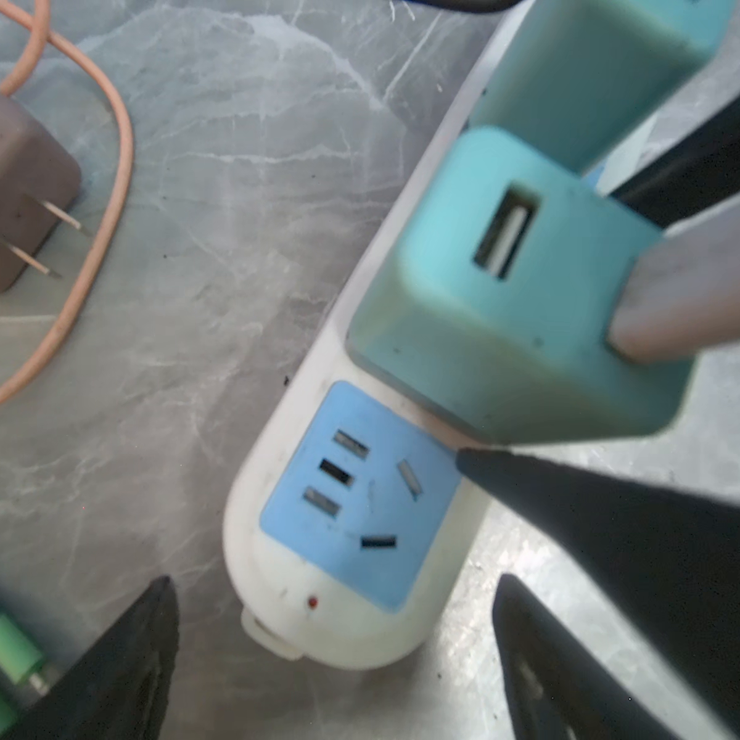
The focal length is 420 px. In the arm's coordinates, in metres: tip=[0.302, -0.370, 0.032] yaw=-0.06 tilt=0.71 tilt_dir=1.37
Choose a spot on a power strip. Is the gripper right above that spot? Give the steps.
Power strip: at (354, 515)
Spot straight below the gripper: (341, 596)
Gap right in the image ≈ 0.001 m
Gap up in the image ≈ 0.018 m
Image right, in the arm's axes = (cos(yaw), sin(yaw)) = (cos(-0.06), sin(-0.06)) = (0.998, -0.060)
Image up, in the arm's axes = (-sin(yaw), cos(yaw)) = (0.060, 0.998)
Move = gap right * image right + gap up * image up = 0.001 * (0.998, -0.060) + 0.018 * (0.060, 0.998) = (0.002, 0.018) m
Goal = tip + move = (0.302, -0.370) + (0.002, 0.018) = (0.304, -0.352) m
Length of the move = sqrt(0.002^2 + 0.018^2) = 0.018 m
Lined up (within 0.02 m)? 0.018 < 0.02, so yes
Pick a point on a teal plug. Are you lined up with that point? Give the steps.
Teal plug: at (478, 327)
Spot straight below the gripper: (341, 596)
Gap right in the image ≈ 0.009 m
Gap up in the image ≈ 0.043 m
Image right, in the arm's axes = (cos(yaw), sin(yaw)) = (cos(-0.06), sin(-0.06)) = (0.998, -0.060)
Image up, in the arm's axes = (-sin(yaw), cos(yaw)) = (0.060, 0.998)
Move = gap right * image right + gap up * image up = 0.009 * (0.998, -0.060) + 0.043 * (0.060, 0.998) = (0.012, 0.042) m
Goal = tip + move = (0.302, -0.370) + (0.012, 0.042) = (0.314, -0.328) m
Length of the move = sqrt(0.012^2 + 0.042^2) = 0.044 m
Lined up (within 0.02 m)? 0.044 >= 0.02, so no
